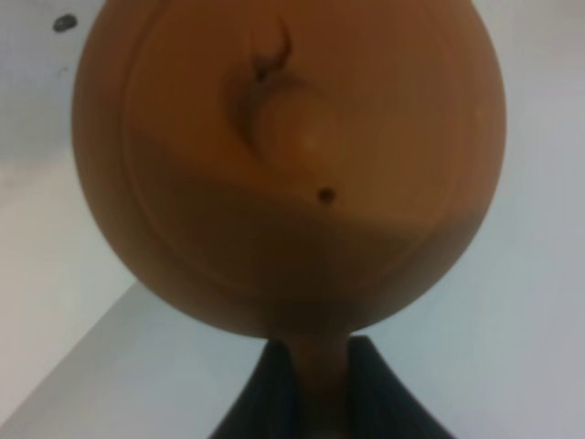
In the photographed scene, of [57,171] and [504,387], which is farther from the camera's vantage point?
[504,387]

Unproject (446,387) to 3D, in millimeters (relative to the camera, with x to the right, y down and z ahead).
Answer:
(108, 114, 385)

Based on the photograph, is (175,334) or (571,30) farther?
(175,334)

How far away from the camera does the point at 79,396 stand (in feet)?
1.318

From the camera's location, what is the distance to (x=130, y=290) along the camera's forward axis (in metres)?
0.374

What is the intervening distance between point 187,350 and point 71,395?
0.091m

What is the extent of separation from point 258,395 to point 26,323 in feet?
0.872

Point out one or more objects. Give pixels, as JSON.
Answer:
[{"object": "pot", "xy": [288, 165]}]

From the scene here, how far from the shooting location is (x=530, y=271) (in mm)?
348

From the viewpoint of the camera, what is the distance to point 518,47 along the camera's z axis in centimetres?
32.4

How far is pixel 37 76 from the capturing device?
0.643 feet

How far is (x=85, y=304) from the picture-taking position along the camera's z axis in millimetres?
347

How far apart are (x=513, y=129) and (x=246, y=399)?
29.0 centimetres

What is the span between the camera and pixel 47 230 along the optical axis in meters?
0.271

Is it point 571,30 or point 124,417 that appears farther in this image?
point 124,417

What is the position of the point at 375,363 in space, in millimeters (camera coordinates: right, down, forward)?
(15, 26, 101)

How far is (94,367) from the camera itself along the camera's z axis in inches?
15.49

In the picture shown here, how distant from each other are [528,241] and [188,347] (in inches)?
9.31
